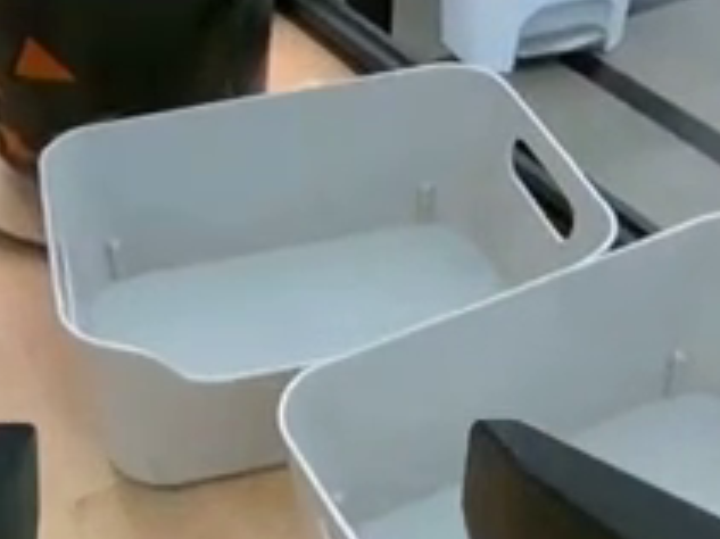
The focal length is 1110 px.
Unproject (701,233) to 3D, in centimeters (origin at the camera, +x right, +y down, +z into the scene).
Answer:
(11.1, -1.2, 39.9)

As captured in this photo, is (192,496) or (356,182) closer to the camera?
(192,496)

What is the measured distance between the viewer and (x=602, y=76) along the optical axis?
228.6 cm

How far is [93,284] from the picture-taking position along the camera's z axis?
0.475 metres

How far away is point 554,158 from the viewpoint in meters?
0.436

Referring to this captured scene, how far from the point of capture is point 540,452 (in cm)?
9.9

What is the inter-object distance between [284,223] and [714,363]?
18.5 cm

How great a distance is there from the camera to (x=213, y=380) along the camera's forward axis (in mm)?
368

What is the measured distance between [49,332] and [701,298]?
0.850 ft

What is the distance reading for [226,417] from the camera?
1.255 feet

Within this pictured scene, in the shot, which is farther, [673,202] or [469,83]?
[673,202]

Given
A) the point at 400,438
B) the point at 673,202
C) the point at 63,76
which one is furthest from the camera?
the point at 673,202

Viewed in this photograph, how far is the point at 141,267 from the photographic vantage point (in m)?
0.493

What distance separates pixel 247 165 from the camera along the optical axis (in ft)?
1.574

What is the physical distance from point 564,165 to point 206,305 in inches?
6.28

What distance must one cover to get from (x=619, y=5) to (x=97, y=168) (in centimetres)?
199.0

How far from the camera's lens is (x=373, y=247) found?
0.514 m

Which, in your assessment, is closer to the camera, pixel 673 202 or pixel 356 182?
pixel 356 182

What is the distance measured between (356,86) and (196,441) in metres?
0.172

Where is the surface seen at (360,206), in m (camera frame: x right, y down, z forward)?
(-0.003, -0.029, 0.513)

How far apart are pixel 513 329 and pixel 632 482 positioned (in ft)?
0.933

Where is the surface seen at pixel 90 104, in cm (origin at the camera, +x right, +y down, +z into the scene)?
(-12.1, -7.4, 48.4)

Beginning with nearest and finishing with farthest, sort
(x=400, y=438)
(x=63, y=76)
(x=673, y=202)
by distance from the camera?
(x=400, y=438), (x=63, y=76), (x=673, y=202)
